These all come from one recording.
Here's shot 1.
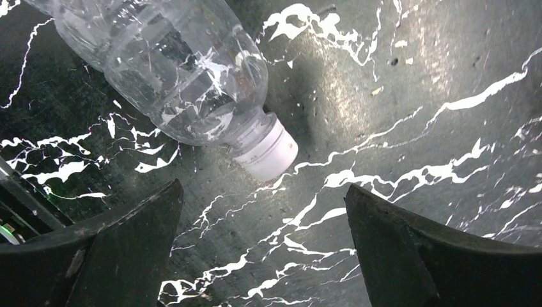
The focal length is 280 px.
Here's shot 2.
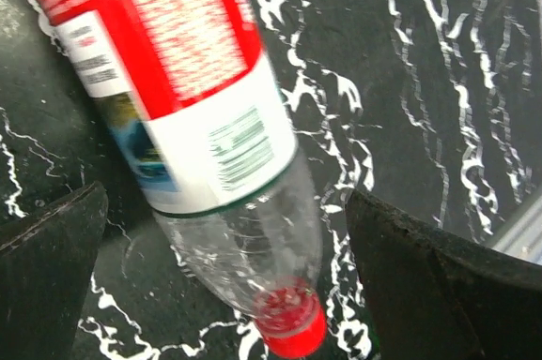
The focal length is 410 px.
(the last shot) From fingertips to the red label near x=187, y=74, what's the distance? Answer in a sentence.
The red label near x=187, y=74 sits 5.1 centimetres from the gripper's fingertips.
